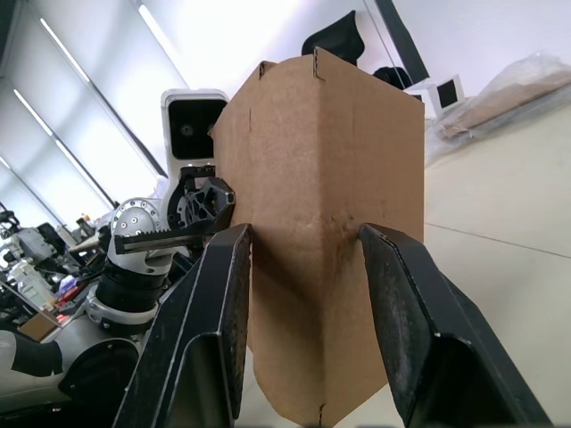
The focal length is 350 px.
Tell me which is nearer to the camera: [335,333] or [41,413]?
[335,333]

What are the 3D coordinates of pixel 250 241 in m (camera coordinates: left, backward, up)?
(0.010, -0.097, -0.007)

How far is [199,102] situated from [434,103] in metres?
0.701

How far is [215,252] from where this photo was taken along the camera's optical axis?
75 millimetres

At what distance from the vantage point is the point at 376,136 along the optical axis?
109mm

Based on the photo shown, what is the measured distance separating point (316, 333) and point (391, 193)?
5.3cm

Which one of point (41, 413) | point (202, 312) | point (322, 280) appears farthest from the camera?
point (41, 413)

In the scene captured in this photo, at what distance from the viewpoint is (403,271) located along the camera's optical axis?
0.069m

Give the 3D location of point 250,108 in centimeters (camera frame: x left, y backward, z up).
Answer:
(1.2, -11.2, 3.4)

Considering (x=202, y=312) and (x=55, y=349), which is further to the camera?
(x=55, y=349)

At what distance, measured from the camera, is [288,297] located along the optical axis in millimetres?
98

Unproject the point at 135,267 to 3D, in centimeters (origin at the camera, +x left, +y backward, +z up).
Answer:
(13.6, -31.1, -4.5)

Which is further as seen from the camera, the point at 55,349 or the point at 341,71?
the point at 55,349

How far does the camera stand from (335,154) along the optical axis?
0.093m

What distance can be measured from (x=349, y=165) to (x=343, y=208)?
0.041 feet

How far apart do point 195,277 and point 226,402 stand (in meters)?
0.024

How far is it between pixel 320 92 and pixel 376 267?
0.045 m

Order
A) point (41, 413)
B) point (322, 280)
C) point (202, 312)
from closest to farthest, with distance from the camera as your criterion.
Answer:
point (202, 312) < point (322, 280) < point (41, 413)

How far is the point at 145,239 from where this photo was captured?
0.176 meters

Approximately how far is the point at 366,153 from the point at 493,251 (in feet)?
1.036

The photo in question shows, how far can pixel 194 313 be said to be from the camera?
2.42 inches

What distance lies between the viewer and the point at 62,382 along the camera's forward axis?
0.297 meters

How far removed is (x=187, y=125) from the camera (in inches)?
9.21
